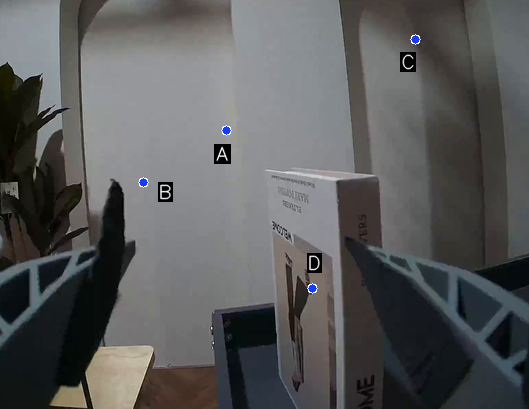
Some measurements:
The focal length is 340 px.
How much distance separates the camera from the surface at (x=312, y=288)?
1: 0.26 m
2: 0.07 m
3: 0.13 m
1
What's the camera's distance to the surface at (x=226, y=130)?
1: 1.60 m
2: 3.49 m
1
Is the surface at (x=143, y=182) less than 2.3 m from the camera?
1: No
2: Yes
2
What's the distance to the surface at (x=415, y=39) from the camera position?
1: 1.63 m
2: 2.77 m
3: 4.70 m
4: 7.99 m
1
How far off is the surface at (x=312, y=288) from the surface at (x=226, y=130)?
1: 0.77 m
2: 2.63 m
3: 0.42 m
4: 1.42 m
4
